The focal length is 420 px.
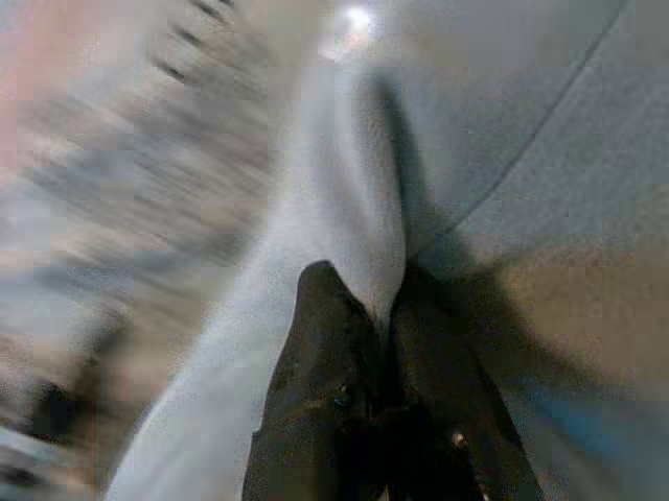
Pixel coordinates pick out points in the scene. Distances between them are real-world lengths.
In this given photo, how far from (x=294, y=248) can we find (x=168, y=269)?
1.423 ft

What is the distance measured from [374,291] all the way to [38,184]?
54.5 centimetres

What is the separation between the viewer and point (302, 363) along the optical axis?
0.209 ft

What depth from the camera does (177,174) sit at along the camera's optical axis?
492 millimetres

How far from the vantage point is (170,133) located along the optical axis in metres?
0.493

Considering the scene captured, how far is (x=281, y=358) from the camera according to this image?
0.069 meters

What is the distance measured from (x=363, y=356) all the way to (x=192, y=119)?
49.3 centimetres

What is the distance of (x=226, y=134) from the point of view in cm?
49.9

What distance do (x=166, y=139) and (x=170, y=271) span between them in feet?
0.507

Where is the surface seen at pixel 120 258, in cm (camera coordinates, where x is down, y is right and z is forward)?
(1.2, -24.3, 47.9)

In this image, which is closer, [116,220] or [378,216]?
[378,216]

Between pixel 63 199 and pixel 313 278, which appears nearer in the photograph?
pixel 313 278

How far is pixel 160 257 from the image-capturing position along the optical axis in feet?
1.589

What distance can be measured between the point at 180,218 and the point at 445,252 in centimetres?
45.9

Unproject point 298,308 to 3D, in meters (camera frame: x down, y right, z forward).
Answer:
(0.011, -0.007, 0.076)

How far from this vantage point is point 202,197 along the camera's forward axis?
49.4 cm

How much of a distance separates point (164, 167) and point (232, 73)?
137mm

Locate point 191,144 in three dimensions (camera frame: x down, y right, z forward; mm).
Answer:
(-120, -167, 495)

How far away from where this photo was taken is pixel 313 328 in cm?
6.8

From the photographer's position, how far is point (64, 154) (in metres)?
0.488

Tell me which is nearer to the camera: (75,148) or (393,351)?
(393,351)
